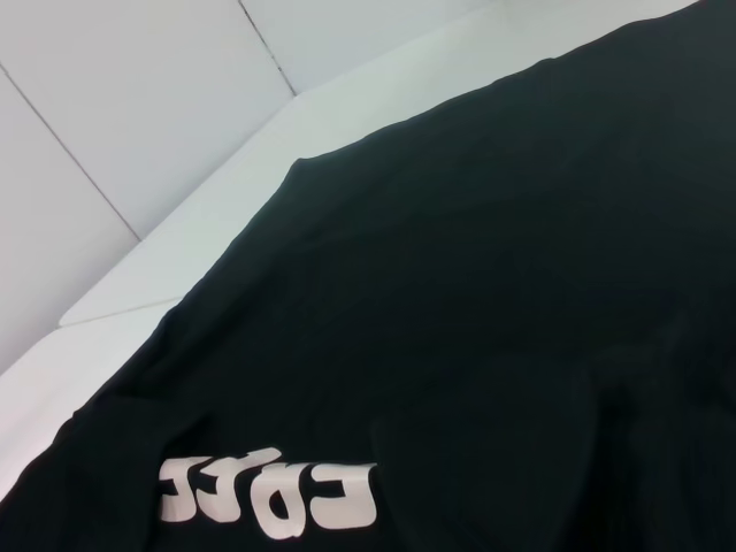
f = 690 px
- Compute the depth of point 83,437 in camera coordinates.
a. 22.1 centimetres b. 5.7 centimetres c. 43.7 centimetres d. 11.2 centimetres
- c
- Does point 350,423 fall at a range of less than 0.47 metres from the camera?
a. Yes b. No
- a
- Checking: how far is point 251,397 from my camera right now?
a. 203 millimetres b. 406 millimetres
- b
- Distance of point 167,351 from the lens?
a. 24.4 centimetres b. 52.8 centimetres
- b
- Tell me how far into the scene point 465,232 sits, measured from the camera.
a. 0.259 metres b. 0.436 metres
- b
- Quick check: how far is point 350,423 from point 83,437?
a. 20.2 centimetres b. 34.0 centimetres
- a
